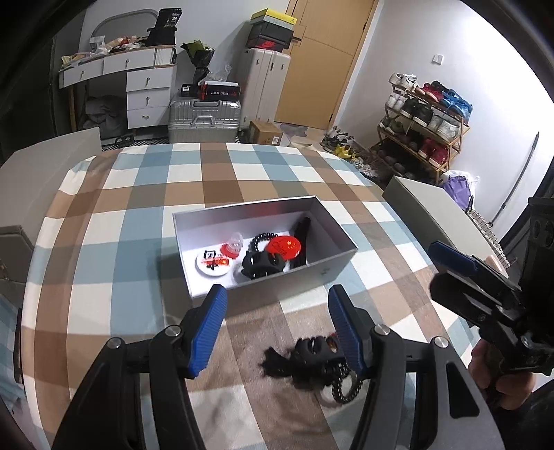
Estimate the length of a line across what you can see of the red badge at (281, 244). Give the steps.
Physical size ~ 4.2 cm
Edge pixels: (270, 239), (299, 253)
Size in the image = sqrt((299 - 270)**2 + (253 - 239)**2) = 32 px
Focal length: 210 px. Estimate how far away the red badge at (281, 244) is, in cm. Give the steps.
Distance = focal length * physical size / size in the image = 210 * 4.2 / 32 = 27.6 cm
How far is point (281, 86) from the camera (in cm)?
131.7
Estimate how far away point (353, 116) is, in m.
1.994
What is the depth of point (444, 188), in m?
1.049
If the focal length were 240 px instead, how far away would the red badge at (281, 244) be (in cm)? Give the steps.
Distance = focal length * physical size / size in the image = 240 * 4.2 / 32 = 31.5 cm
